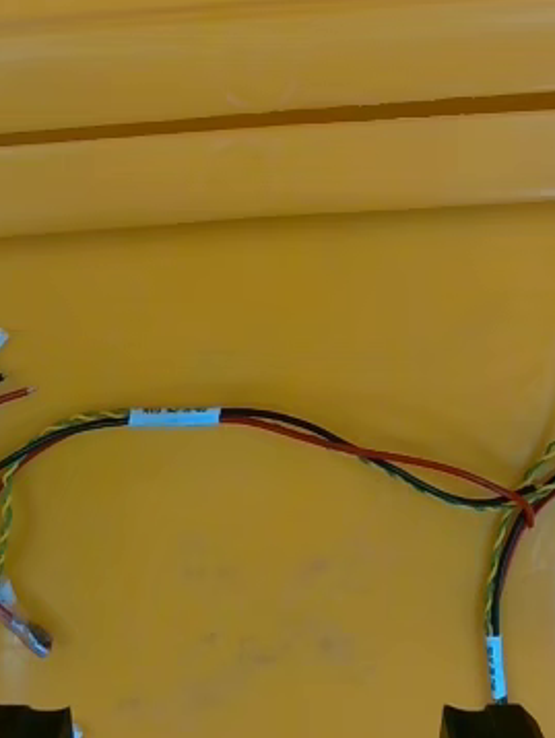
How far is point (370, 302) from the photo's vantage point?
210 mm

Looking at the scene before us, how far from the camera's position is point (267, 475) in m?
0.227

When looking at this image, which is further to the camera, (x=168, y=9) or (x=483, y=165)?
(x=168, y=9)

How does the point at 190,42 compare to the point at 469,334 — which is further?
the point at 469,334

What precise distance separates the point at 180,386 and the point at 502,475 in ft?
0.305

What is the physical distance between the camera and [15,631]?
0.242 metres

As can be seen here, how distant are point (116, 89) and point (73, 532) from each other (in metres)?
0.141

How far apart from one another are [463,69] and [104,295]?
111 mm

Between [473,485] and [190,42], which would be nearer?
[190,42]

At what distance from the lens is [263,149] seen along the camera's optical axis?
13.3cm

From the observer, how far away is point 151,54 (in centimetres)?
12.6

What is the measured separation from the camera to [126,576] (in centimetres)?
23.8

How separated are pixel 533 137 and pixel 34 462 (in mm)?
155

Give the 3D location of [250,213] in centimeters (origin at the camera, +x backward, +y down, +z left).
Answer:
(-13.7, -2.6, 0.5)

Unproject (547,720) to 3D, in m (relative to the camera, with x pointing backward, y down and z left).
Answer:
(-0.265, 0.112, -0.086)

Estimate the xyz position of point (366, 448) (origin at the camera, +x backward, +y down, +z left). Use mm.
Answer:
(-225, 22, -24)

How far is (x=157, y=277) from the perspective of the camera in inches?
8.07

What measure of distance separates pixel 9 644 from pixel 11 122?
172 millimetres

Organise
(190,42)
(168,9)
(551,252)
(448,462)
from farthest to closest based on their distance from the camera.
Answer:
(448,462), (551,252), (168,9), (190,42)

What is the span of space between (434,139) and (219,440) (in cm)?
11.4

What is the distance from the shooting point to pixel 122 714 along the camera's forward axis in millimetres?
256

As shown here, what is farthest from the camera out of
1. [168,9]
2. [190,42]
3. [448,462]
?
[448,462]

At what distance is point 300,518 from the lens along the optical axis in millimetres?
233
